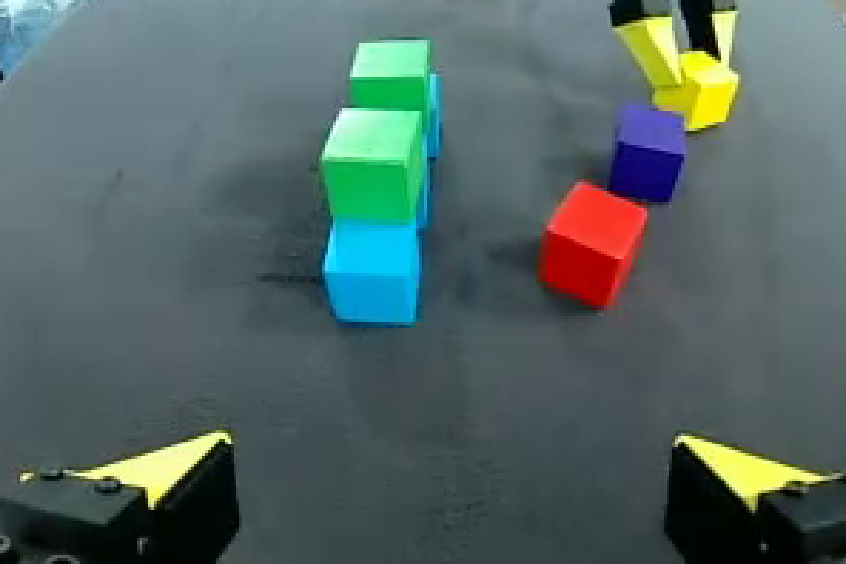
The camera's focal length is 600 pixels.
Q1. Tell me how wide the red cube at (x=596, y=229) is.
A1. 3.3 cm

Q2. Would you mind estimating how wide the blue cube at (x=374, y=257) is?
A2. 3.3 cm

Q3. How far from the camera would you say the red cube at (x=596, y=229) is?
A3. 21.4 cm

